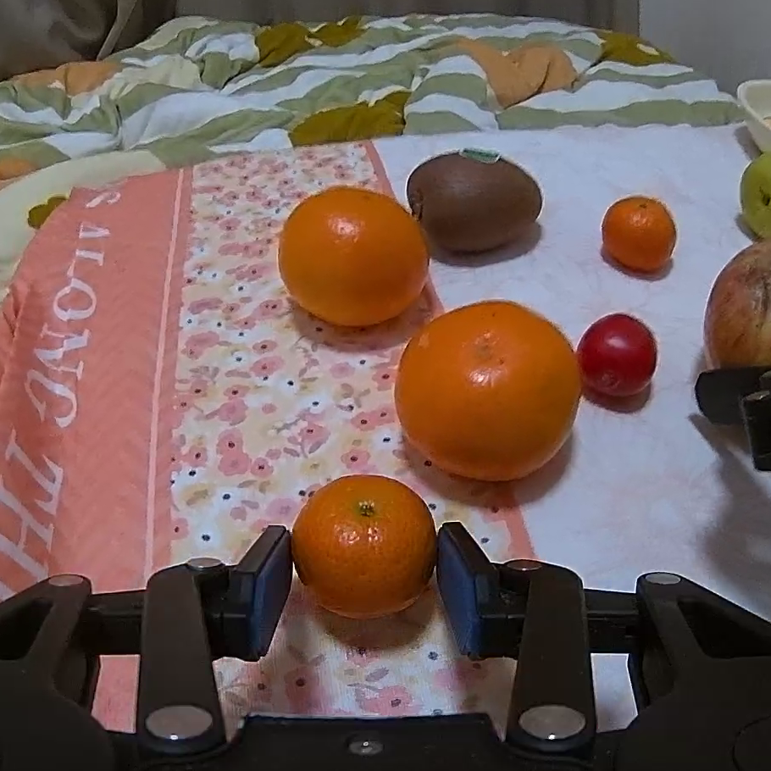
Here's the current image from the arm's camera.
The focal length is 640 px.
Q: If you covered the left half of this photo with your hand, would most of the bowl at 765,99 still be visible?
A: yes
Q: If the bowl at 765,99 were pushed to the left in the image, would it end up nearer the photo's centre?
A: yes
